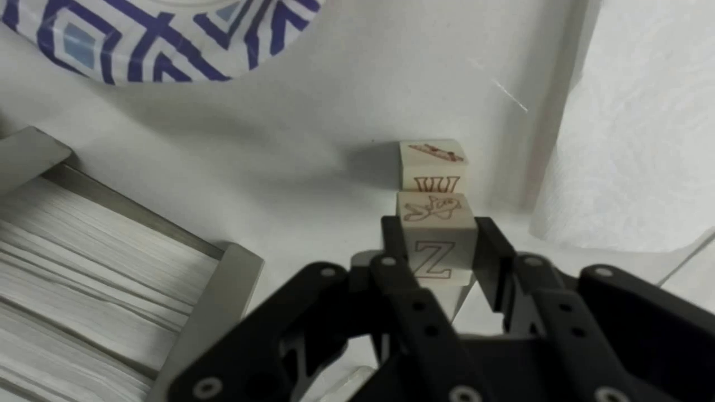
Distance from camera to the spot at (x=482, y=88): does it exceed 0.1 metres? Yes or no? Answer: Yes
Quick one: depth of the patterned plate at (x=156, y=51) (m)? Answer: 0.159 metres
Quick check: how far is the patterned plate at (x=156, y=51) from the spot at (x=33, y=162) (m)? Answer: 0.093 metres
